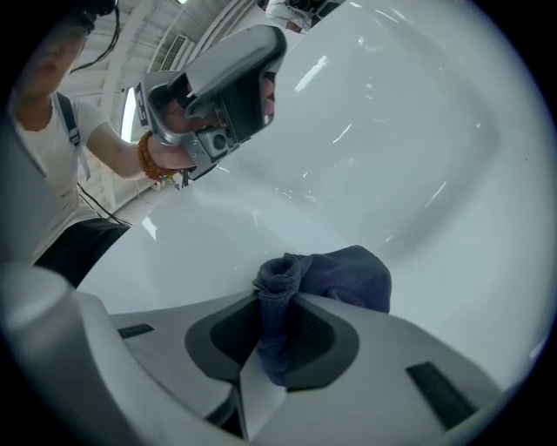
What distance separates the spot at pixel (176, 126) from the camera? Answer in a sentence. The spot at pixel (176, 126) sits about 11.9 cm away.
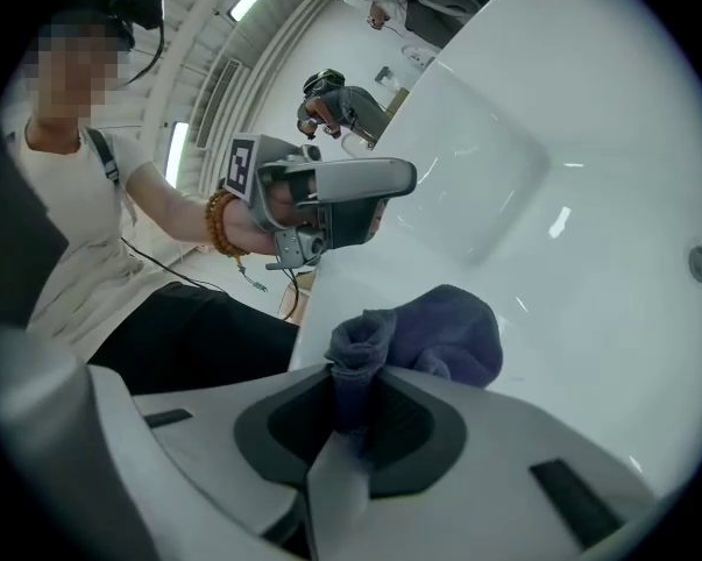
What distance separates the spot at pixel (213, 190) from the camera? Answer in a sentence. The spot at pixel (213, 190) sits about 212.4 cm away.
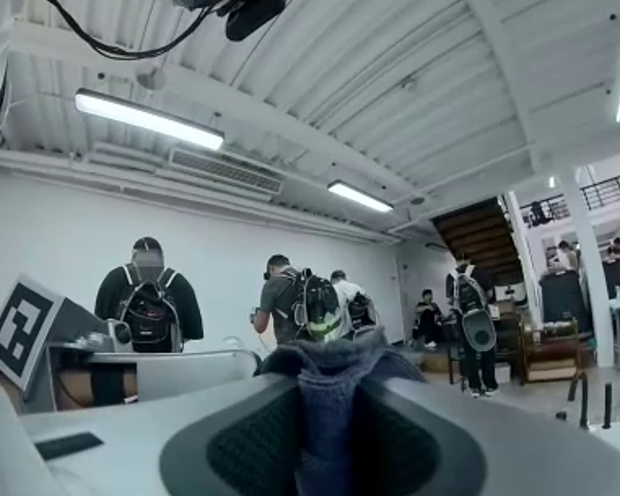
What distance separates the spot at pixel (464, 156) from the camera? Answer in a sentence. The spot at pixel (464, 156) sits about 246.4 cm away.
